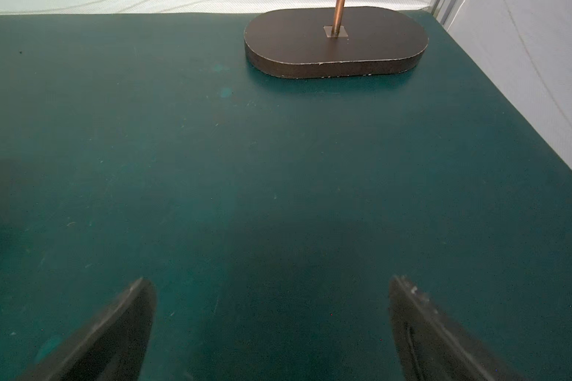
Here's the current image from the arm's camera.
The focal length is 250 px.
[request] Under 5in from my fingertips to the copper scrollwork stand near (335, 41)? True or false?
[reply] False.
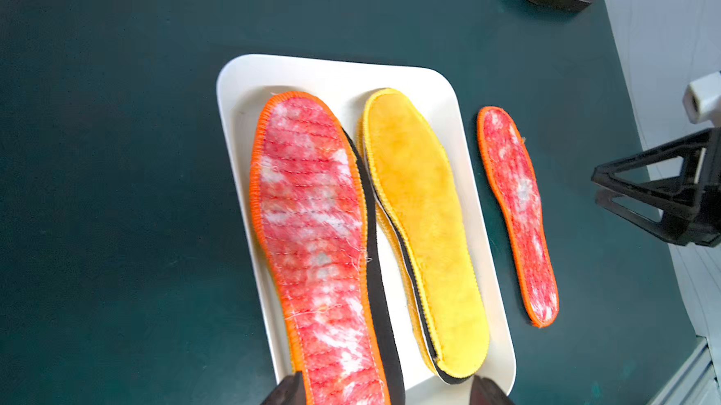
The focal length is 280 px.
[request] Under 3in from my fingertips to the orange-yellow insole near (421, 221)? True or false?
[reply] False.
